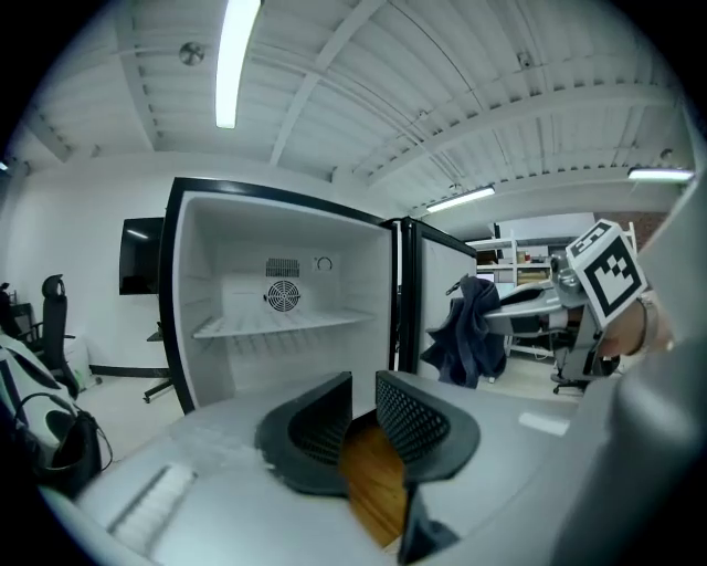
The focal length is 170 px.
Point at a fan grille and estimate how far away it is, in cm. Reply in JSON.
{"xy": [284, 295], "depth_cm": 41.4}
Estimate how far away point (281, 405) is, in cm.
6.2
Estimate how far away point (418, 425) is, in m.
0.068
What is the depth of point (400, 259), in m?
0.376
